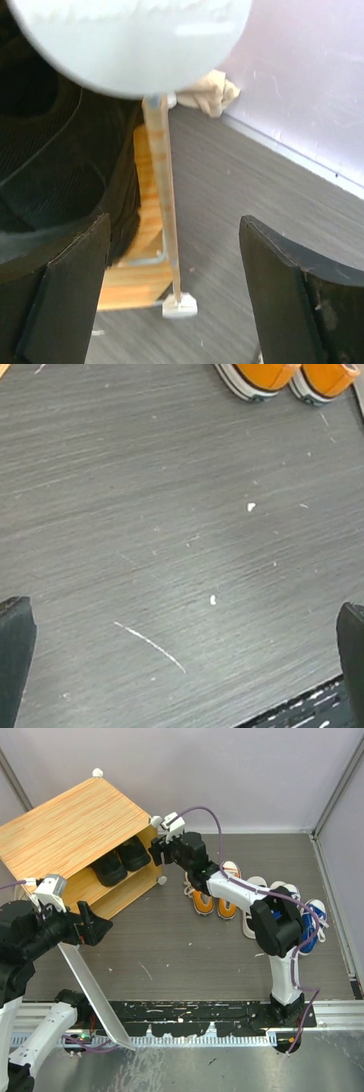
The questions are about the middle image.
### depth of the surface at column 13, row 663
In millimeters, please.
133 millimeters

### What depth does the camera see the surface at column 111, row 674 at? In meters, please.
0.442 meters

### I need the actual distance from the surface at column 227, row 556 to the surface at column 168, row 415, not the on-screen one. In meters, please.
0.152 meters

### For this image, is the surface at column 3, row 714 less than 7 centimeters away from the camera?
No

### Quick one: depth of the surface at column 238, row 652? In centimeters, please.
48.8 centimeters

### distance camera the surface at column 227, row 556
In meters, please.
0.506 meters

